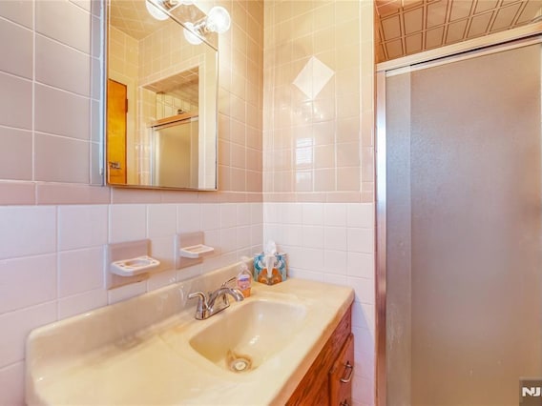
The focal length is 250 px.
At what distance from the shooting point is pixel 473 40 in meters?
1.00

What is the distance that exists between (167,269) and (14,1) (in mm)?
733

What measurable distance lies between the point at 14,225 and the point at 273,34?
1.38m

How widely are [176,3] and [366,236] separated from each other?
1.16 metres

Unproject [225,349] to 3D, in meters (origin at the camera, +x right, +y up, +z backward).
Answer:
(-0.16, -0.51, -0.85)

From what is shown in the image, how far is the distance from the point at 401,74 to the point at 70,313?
4.86 feet

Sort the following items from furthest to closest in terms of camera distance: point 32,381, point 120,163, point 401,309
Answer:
point 401,309 > point 120,163 > point 32,381

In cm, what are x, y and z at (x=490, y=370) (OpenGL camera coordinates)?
(92, -70, -101)

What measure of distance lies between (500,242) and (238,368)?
1117mm

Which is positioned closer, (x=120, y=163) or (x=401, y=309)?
(x=120, y=163)

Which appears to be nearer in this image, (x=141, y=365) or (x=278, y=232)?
(x=141, y=365)

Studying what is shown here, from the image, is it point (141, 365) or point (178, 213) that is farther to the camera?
point (178, 213)

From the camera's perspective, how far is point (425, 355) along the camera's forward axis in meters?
1.10

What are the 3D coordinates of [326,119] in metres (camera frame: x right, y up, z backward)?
(0.27, 0.40, -1.19)

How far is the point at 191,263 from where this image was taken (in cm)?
89

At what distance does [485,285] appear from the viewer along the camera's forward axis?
3.29ft

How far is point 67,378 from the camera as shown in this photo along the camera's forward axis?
0.54 m

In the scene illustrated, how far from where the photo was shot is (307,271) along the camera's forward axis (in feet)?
4.04

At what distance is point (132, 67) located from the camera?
74cm

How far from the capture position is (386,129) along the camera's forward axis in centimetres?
116

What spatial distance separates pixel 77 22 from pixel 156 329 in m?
0.85

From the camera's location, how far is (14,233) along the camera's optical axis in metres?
0.52

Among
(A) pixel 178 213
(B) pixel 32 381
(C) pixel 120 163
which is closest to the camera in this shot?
(B) pixel 32 381
